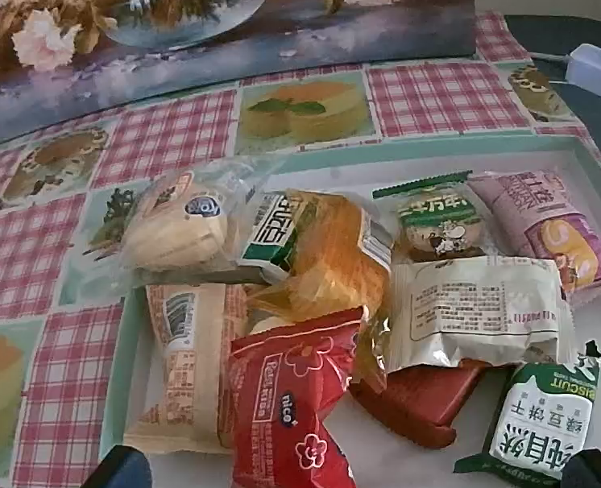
Between point (230, 286) and point (308, 448), the one lying at greater depth is point (230, 286).
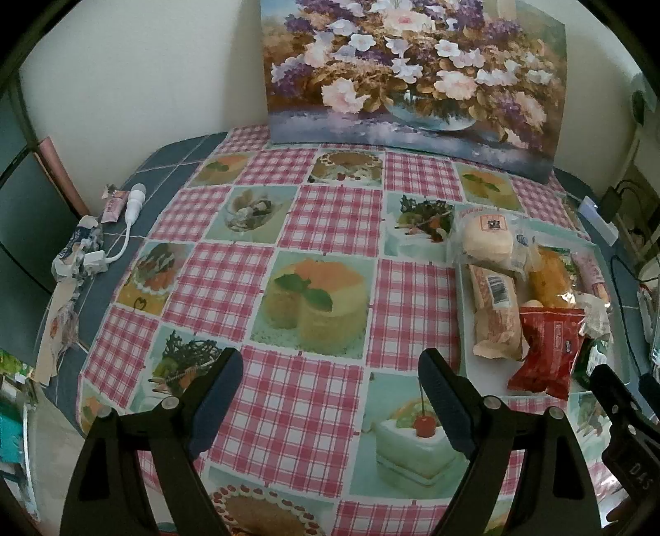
Between point (326, 495) and point (446, 190), the one lying at greater depth is point (446, 190).
